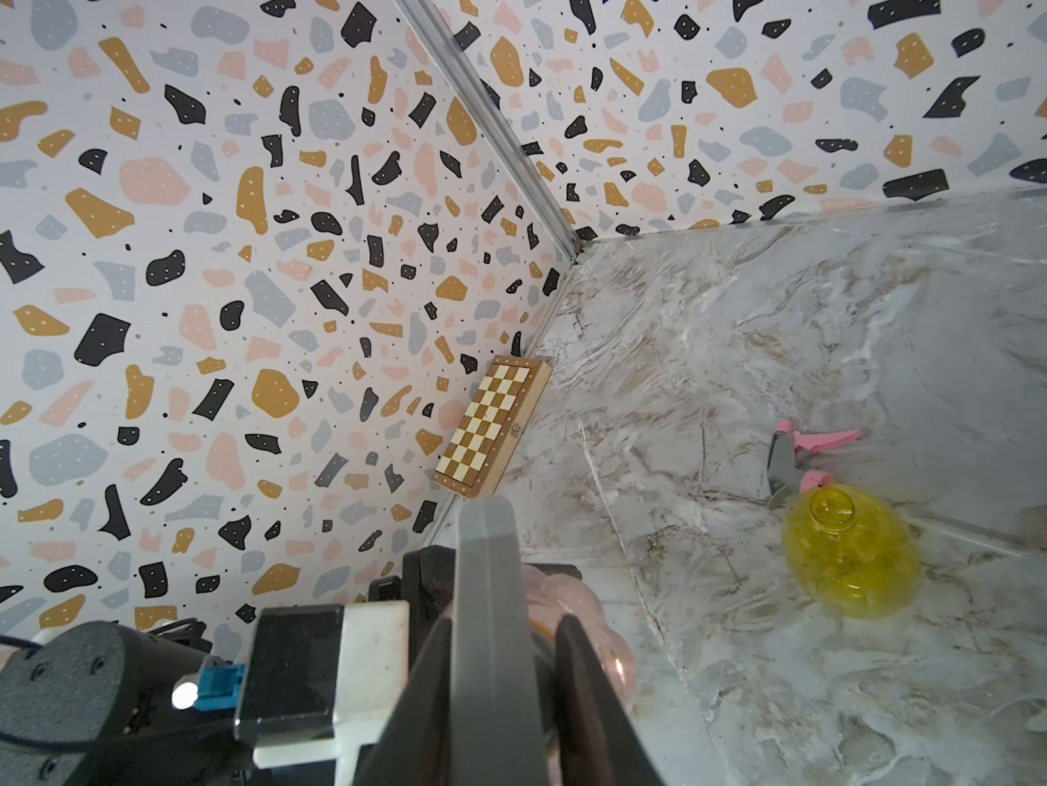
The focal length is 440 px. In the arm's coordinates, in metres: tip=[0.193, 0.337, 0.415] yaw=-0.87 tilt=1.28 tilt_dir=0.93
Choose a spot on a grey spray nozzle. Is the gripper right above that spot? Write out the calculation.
Grey spray nozzle: at (489, 592)
Going straight down, the gripper lands at: (510, 641)
Gap right in the image: about 0.009 m (as if seen from straight overhead; perspective puts the point's pixel left of the landing spot)
Gap up in the image: about 0.003 m
Image right, in the arm's axes = (cos(yaw), sin(yaw)) = (cos(-0.87), sin(-0.87)) = (0.645, -0.764)
Image up, in the arm's axes = (-sin(yaw), cos(yaw)) = (0.764, 0.645)
Move = gap right * image right + gap up * image up = 0.009 * (0.645, -0.764) + 0.003 * (0.764, 0.645) = (0.008, -0.005) m
Goal = tip + move = (0.193, 0.337) + (0.008, -0.005) = (0.201, 0.332) m
Distance to move = sqrt(0.008^2 + (-0.005)^2) = 0.009 m
Lined up (within 0.02 m)? 0.009 < 0.02, so yes
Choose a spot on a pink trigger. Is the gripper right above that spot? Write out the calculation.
Pink trigger: at (784, 463)
Going straight down, the gripper lands at: (510, 641)
Gap right in the image: about 0.056 m
Gap up in the image: about 0.225 m
Image right, in the arm's axes = (cos(yaw), sin(yaw)) = (cos(-0.87), sin(-0.87)) = (0.645, -0.764)
Image up, in the arm's axes = (-sin(yaw), cos(yaw)) = (0.764, 0.645)
Move = gap right * image right + gap up * image up = 0.056 * (0.645, -0.764) + 0.225 * (0.764, 0.645) = (0.208, 0.102) m
Goal = tip + move = (0.193, 0.337) + (0.208, 0.102) = (0.401, 0.439) m
Distance to move = sqrt(0.208^2 + 0.102^2) = 0.232 m
Lined up (within 0.02 m)? 0.232 >= 0.02, so no
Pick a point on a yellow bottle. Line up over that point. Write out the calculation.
Yellow bottle: at (850, 559)
Going straight down, the gripper lands at: (510, 641)
Gap right in the image: about 0.069 m
Gap up in the image: about 0.102 m
Image right, in the arm's axes = (cos(yaw), sin(yaw)) = (cos(-0.87), sin(-0.87)) = (0.645, -0.764)
Image up, in the arm's axes = (-sin(yaw), cos(yaw)) = (0.764, 0.645)
Move = gap right * image right + gap up * image up = 0.069 * (0.645, -0.764) + 0.102 * (0.764, 0.645) = (0.122, 0.013) m
Goal = tip + move = (0.193, 0.337) + (0.122, 0.013) = (0.315, 0.350) m
Distance to move = sqrt(0.122^2 + 0.013^2) = 0.123 m
Lined up already (within 0.02 m)? 0.123 >= 0.02, so no
